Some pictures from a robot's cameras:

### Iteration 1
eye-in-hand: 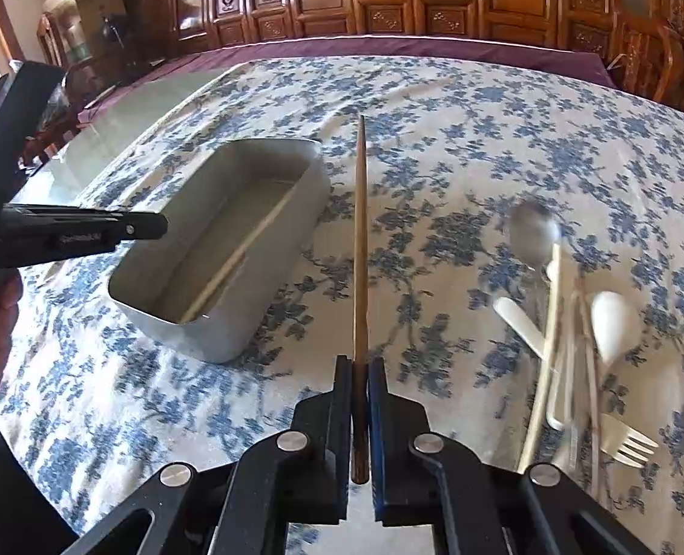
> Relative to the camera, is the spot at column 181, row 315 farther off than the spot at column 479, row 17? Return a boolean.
false
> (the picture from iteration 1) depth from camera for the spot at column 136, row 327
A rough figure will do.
29 centimetres.

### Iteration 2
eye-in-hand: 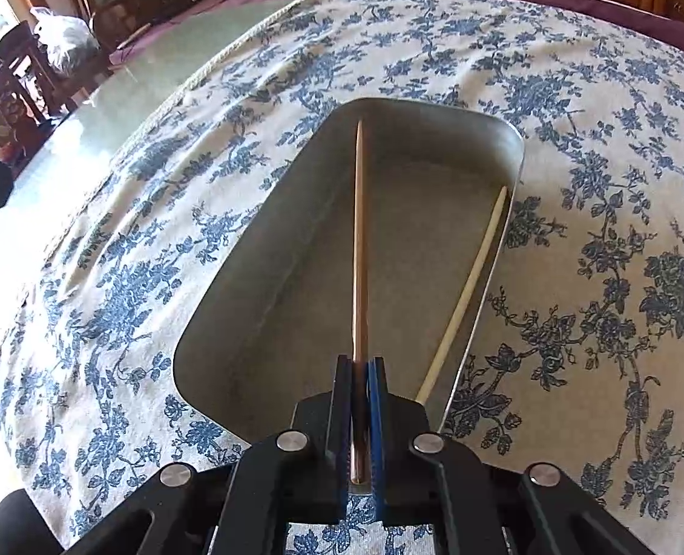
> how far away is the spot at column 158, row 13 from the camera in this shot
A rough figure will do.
121 centimetres or so.
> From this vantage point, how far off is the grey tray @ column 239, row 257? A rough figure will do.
Roughly 19 centimetres.
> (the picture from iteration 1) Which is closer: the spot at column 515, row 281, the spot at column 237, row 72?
The spot at column 515, row 281 is closest.
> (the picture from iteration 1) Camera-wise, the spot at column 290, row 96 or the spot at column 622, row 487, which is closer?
I'd say the spot at column 622, row 487.
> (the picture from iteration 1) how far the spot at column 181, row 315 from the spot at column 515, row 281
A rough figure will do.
Close to 27 centimetres.
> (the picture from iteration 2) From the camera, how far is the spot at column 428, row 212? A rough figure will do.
About 23 centimetres.
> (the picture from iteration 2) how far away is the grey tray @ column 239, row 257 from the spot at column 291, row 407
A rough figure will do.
~8 centimetres
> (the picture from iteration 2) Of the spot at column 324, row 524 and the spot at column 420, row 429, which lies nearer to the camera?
The nearer one is the spot at column 324, row 524.
